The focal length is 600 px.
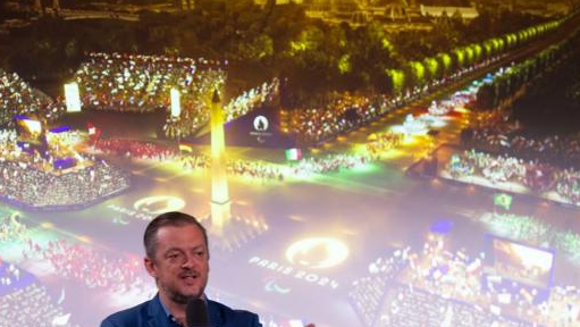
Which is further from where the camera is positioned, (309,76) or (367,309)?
(309,76)

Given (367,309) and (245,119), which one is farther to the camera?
(245,119)

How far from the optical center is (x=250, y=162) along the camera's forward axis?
8.98 m

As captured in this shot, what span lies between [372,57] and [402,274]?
3.64 m

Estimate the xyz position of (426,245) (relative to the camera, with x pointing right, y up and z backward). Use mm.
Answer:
(1836, -1113, -8102)

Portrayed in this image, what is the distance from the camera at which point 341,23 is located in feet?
30.5

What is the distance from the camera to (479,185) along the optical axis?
8488mm

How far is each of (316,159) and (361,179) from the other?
2.60ft

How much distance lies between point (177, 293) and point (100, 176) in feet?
24.6

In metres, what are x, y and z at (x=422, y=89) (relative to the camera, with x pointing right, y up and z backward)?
(2.04, 1.14, -9.37)

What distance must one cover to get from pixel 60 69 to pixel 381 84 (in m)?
4.95

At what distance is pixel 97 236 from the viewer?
27.1 ft

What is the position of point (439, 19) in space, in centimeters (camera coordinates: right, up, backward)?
(224, 214, -918)

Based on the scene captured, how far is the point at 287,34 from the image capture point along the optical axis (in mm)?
9320

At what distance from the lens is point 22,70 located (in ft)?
28.3

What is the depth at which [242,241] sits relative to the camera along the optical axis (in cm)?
816

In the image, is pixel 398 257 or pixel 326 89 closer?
pixel 398 257

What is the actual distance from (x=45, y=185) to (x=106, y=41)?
2.28 m

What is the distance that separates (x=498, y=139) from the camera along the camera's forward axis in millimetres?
8998

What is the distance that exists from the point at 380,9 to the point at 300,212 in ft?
10.6

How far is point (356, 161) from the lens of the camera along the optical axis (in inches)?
361
